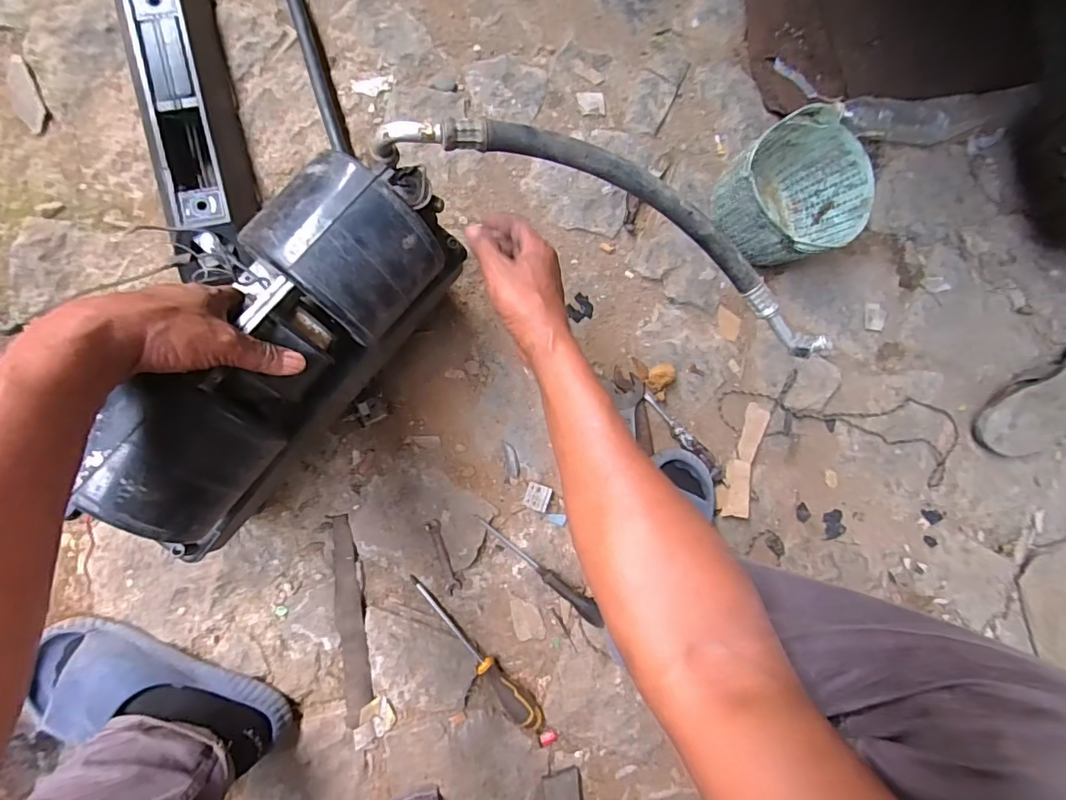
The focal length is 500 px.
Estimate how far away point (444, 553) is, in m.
0.662
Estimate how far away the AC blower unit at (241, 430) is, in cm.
43.4
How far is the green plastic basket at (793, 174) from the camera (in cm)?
69.8
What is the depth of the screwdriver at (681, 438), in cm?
73.1
